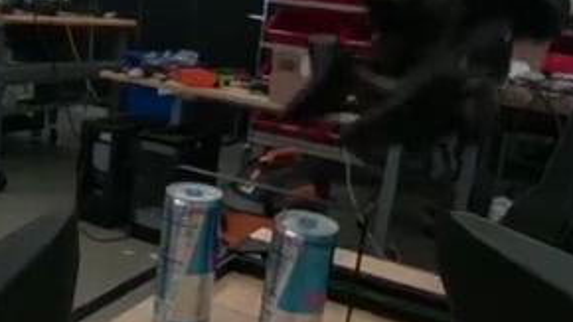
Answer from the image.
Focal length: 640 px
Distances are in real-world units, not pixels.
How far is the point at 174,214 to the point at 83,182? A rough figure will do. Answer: about 291 centimetres
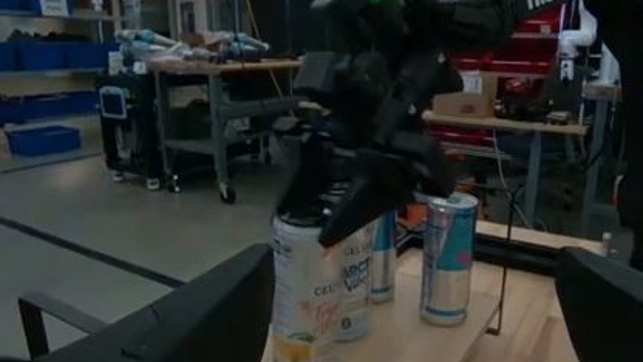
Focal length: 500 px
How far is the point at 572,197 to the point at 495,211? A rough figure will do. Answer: about 77 centimetres
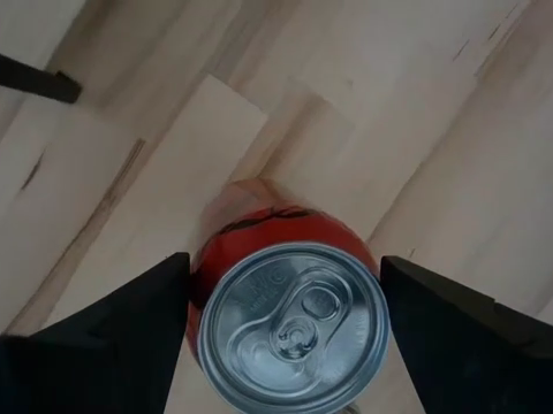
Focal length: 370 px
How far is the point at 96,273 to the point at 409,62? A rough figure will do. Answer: about 22 centimetres
